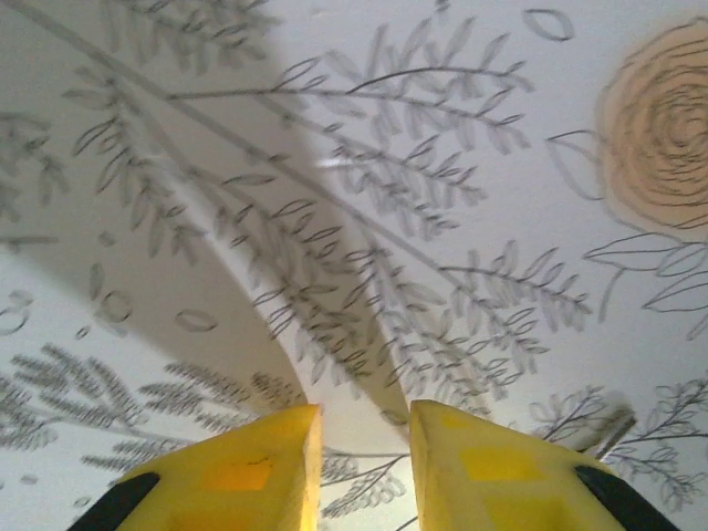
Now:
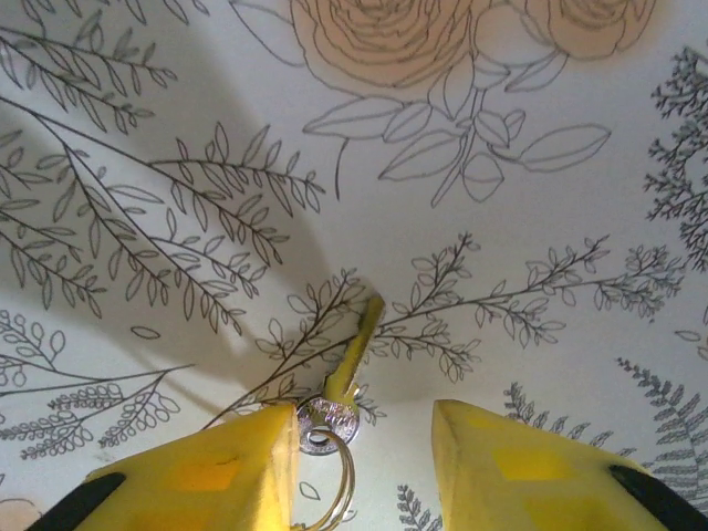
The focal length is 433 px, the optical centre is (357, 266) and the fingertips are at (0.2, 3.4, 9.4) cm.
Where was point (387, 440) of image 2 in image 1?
out of view
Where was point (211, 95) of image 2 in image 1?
[511, 216]
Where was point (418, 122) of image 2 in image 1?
[693, 261]
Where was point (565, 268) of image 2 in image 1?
out of view
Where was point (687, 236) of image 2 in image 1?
out of view
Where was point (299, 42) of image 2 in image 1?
[599, 179]
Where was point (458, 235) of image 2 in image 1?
[706, 370]
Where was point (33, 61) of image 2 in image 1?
[366, 172]
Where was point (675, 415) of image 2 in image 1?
out of view
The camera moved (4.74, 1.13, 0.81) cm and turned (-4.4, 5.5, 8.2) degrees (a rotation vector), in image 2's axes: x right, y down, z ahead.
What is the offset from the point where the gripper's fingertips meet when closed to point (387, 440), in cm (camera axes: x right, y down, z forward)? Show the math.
Match in image 1: out of view, so can't triangulate
Depth by eye ≈ 10.4 cm
Right of the camera = (x - centre x) × depth / focal length = (387 - 357) × 10.4 / 433 = 0.7 cm
Down from the camera = (y - centre y) × depth / focal length = (440 - 266) × 10.4 / 433 = 4.2 cm
Offset = (right, down, depth) - fingertips = (0.7, 4.2, 10.4) - (0.2, 3.4, 9.4) = (0.5, 0.8, 1.0) cm
Between the fingers? maybe
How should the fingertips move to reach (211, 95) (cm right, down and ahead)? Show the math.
Match in image 1: (511, 216)
Lens distortion: small
With the camera's turn undone = (511, 216) rotated by (4.4, -5.5, -8.2) degrees = (457, 166)
Parallax in x = 457 - 211 = 246 px
Pixels from centre = 457 - 357 = 100 px
Depth = (focal length × move right - pixels from centre × move ahead) / parallax = (433 × 4.74 - 100 × 0.81) / 246 = (2052.42 - 81) / 246 = 1971.42 / 246 = 8.0 cm
Right of the camera = (x - centre x) × depth / focal length = (211 - 357) × 8.0 / 433 = -2.7 cm
Down from the camera = (y - centre y) × depth / focal length = (95 - 266) × 8.0 / 433 = -3.2 cm
Offset = (right, down, depth) - fingertips = (-2.7, -3.2, 8.0) - (0.2, 3.4, 9.4) = (-2.9, -6.6, -1.4) cm
Between the fingers? no
